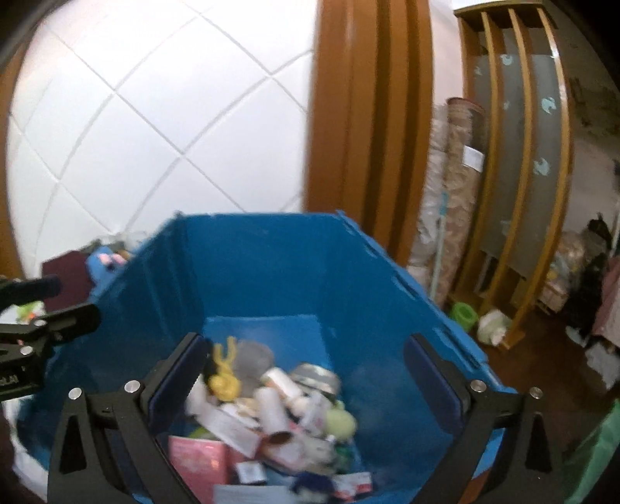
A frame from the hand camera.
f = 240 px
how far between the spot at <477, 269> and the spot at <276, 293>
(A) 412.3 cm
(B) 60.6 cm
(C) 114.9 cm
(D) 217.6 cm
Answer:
(C) 114.9 cm
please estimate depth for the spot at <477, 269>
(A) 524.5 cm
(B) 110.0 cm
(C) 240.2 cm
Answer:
(B) 110.0 cm
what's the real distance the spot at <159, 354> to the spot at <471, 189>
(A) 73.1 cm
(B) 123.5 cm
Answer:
(B) 123.5 cm
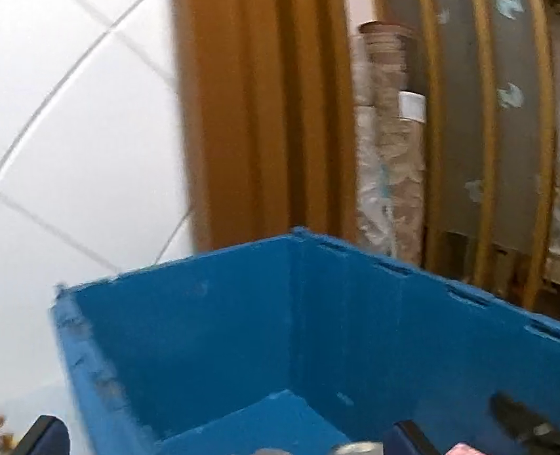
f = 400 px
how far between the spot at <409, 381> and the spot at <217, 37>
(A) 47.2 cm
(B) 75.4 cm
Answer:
(B) 75.4 cm
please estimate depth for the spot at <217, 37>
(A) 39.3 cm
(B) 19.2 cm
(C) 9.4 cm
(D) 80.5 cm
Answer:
(D) 80.5 cm
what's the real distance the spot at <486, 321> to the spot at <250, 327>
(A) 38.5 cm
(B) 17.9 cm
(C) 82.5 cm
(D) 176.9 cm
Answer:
(A) 38.5 cm
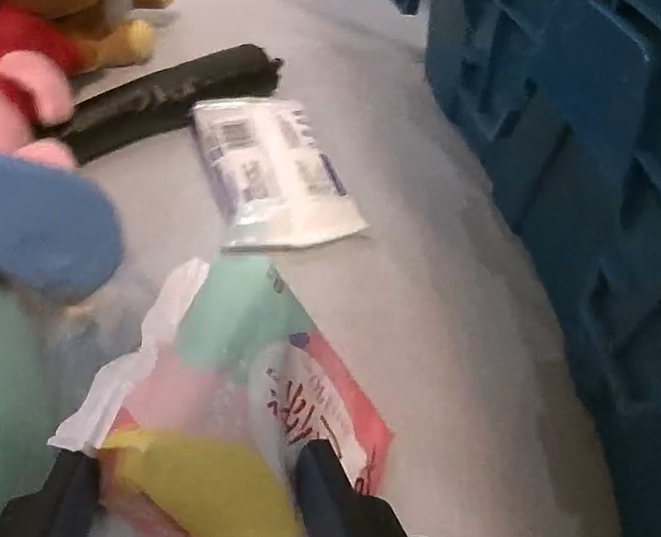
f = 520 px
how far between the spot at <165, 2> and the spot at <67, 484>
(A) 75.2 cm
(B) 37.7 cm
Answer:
(B) 37.7 cm
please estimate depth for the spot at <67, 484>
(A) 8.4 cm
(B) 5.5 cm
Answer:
(A) 8.4 cm
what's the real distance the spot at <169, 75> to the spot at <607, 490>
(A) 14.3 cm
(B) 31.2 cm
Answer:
(B) 31.2 cm
